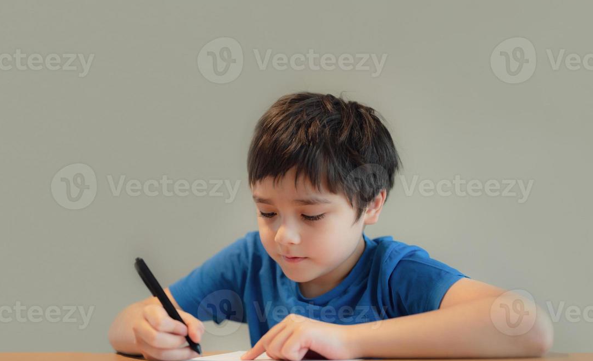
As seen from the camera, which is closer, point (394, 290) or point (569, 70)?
point (394, 290)

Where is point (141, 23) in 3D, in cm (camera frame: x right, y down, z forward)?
(-37, -37, 168)

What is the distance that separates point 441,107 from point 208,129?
1.83ft

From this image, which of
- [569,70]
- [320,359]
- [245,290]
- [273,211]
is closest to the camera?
[320,359]

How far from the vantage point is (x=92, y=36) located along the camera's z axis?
1.68m

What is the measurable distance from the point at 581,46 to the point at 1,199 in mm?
1405

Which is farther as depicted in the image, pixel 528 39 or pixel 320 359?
pixel 528 39

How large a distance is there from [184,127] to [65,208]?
13.6 inches

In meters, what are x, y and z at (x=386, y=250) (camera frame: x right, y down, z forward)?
(0.16, 0.12, 1.21)

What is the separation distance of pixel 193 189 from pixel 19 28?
57 cm

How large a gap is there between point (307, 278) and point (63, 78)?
2.90 feet

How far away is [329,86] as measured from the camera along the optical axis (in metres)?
1.68

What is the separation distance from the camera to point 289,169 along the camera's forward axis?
1.11 m

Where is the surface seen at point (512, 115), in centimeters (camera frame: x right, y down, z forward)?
(50, -15, 163)

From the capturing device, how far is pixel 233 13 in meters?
1.67

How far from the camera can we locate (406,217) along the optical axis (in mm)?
1680

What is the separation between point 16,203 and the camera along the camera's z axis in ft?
5.45

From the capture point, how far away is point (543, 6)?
163 cm

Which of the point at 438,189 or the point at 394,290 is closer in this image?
the point at 394,290

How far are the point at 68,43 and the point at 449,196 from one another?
3.21ft

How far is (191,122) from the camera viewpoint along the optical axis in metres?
1.67

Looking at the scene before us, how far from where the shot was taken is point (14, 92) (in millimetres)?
1683

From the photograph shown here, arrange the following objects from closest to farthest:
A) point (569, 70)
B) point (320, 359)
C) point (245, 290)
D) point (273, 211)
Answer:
point (320, 359)
point (273, 211)
point (245, 290)
point (569, 70)
